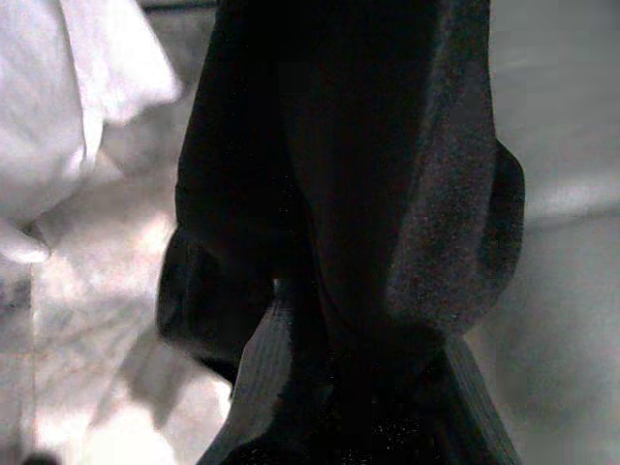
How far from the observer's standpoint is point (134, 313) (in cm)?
66.7

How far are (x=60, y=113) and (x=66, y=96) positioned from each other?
30 mm

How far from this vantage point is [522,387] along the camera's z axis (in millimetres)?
349

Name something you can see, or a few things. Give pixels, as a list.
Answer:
- cloth (340, 222)

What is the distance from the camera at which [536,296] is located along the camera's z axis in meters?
0.330

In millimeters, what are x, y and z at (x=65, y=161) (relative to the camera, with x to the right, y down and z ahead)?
(-430, -118, 688)

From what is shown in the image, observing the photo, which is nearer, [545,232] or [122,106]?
[545,232]

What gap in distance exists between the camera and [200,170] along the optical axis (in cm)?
7.6

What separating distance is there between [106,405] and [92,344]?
0.100 m

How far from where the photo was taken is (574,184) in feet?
1.101

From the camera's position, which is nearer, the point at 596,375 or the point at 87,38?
the point at 596,375

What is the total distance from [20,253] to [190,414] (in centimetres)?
38.4

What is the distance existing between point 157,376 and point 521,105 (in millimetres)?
631

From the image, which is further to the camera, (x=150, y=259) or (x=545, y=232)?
(x=150, y=259)

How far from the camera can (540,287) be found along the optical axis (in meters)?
0.329

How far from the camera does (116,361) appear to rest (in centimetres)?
64.1

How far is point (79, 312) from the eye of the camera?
662 mm

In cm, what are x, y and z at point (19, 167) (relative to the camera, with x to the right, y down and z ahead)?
(-44.5, -9.4, 60.1)
